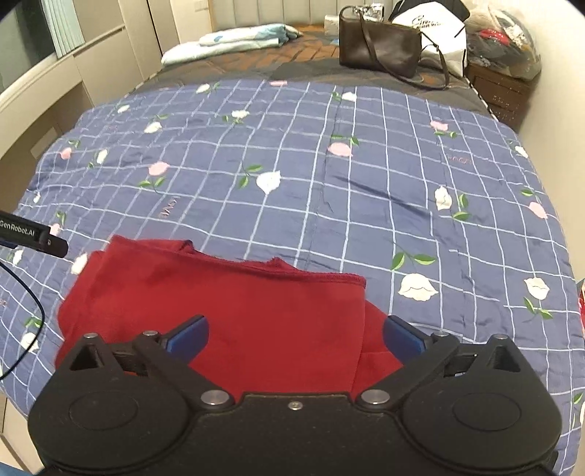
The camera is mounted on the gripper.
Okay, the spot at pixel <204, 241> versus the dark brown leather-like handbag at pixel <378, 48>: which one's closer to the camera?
the spot at pixel <204, 241>

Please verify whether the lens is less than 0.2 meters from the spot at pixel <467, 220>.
no

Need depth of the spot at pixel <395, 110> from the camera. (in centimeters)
57.3 centimeters

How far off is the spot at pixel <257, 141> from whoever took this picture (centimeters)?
52.2 centimeters

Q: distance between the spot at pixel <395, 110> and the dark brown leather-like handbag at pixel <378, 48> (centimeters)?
41.8 centimeters

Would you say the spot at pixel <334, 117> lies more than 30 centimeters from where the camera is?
yes

